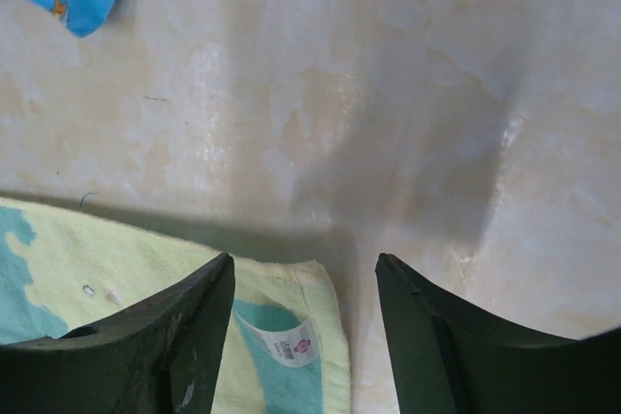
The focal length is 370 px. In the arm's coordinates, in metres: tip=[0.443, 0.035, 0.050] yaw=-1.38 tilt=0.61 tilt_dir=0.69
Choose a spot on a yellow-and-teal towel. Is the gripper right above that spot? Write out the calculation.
Yellow-and-teal towel: at (54, 266)
Going straight down, the gripper lands at: (330, 230)
Error right in the picture ≈ -0.199 m
Error up in the picture ≈ -0.057 m
Picture right, in the arm's axes = (cos(yaw), sin(yaw)) = (cos(-1.38), sin(-1.38)) = (0.190, -0.982)
Picture up, in the arm's axes = (-sin(yaw), cos(yaw)) = (0.982, 0.190)
Move = error right × picture right + error up × picture up = -0.199 × (0.190, -0.982) + (-0.057) × (0.982, 0.190) = (-0.094, 0.185) m
Goal = tip + move = (0.443, 0.035) + (-0.094, 0.185) = (0.349, 0.220) m
Distance to move = √((-0.094)² + 0.185²) = 0.208 m
Lined up (within 0.02 m)? 0.208 ≥ 0.02, so no
